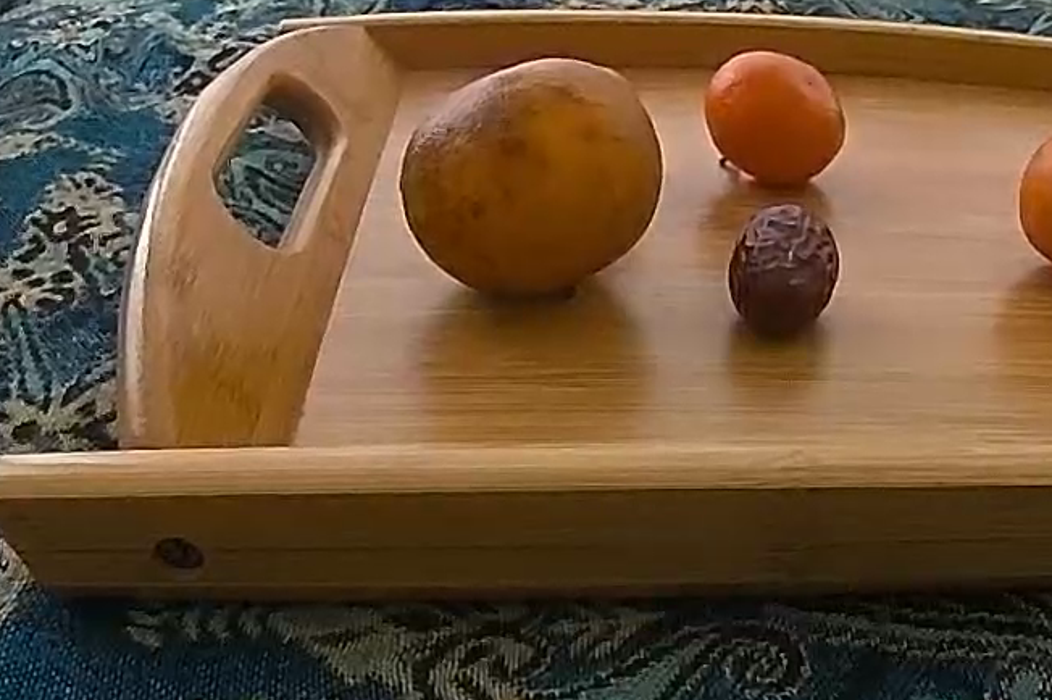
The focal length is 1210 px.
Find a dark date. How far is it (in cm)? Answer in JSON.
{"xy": [781, 270], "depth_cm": 22.2}
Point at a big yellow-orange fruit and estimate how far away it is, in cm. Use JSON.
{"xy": [533, 178], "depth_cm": 21.4}
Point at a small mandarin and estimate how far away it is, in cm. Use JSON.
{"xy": [773, 116], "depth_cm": 27.5}
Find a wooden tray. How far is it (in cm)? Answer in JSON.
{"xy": [859, 516], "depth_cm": 17.0}
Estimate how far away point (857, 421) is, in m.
0.211
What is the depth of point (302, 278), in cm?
23.7
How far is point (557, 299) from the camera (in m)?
0.243
